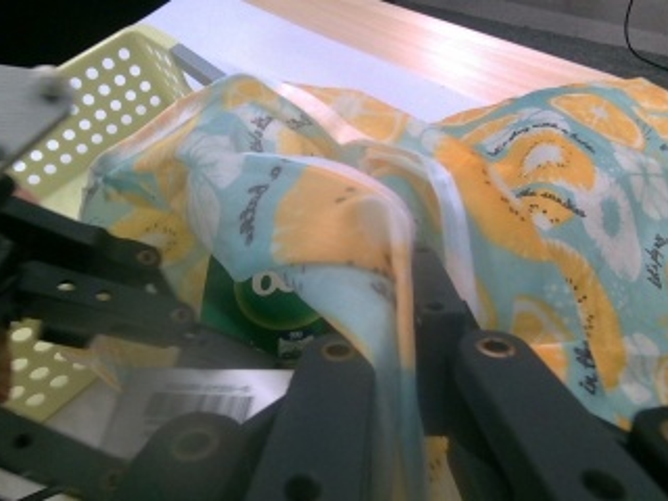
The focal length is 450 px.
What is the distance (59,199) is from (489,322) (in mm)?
382

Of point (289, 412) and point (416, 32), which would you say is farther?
point (416, 32)

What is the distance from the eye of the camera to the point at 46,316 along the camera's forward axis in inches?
5.30

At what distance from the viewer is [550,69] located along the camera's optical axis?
1.260ft

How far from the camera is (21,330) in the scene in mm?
228

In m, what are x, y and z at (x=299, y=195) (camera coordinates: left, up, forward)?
(0.008, 0.012, 0.102)

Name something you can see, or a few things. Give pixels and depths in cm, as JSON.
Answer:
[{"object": "green box", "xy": [266, 303], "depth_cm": 19.2}, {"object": "basket", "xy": [103, 99], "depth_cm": 37.7}]

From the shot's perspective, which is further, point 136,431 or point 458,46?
point 458,46

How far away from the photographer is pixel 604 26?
134.6 cm

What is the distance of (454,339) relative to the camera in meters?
0.077

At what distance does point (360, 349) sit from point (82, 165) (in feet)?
1.302

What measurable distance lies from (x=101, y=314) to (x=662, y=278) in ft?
0.653

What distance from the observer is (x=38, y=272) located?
13.2cm

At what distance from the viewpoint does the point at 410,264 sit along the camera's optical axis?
0.089 meters

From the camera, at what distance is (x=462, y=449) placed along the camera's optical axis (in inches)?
2.71

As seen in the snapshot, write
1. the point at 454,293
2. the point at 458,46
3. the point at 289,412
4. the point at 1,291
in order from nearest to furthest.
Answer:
the point at 289,412, the point at 454,293, the point at 1,291, the point at 458,46

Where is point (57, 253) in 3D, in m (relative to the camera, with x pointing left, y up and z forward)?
(0.080, -0.001, 0.132)

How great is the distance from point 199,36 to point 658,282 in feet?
1.633
